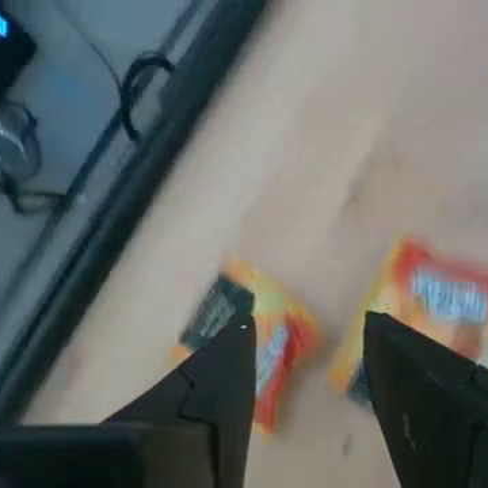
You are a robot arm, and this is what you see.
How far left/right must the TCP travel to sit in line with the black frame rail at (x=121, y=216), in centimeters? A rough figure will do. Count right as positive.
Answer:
-10
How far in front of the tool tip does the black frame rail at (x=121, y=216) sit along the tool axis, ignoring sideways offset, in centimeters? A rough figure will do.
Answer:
16
